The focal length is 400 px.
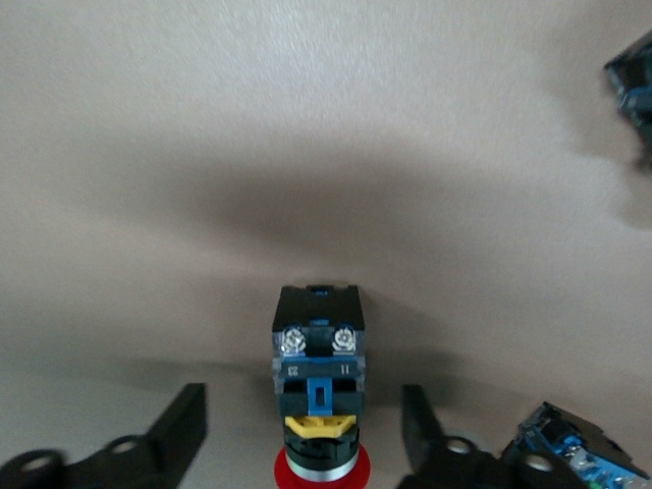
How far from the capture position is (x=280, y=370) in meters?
0.133

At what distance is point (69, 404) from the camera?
176mm

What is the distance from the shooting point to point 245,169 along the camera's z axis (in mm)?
141

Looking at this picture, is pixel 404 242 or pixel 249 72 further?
pixel 404 242

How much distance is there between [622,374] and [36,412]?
0.264m

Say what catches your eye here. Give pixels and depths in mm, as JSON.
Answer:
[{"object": "red button", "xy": [317, 392], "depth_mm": 136}]

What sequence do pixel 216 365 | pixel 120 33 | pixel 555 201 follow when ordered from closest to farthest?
pixel 120 33, pixel 555 201, pixel 216 365

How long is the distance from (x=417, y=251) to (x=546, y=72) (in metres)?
0.075

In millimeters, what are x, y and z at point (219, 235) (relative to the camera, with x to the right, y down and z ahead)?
(-41, -5, 149)

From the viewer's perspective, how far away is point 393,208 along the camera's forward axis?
0.482 ft

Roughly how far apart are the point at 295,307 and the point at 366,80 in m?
0.081

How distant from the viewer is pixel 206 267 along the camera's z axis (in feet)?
0.504

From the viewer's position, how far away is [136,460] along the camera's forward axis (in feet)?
0.335

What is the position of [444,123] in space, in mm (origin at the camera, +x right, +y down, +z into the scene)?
(40, -43, 137)

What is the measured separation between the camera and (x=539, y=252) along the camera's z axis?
15.4 cm

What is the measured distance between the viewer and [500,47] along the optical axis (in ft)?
0.422

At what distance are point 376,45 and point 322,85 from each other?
0.070 ft

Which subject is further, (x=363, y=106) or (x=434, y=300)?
(x=434, y=300)
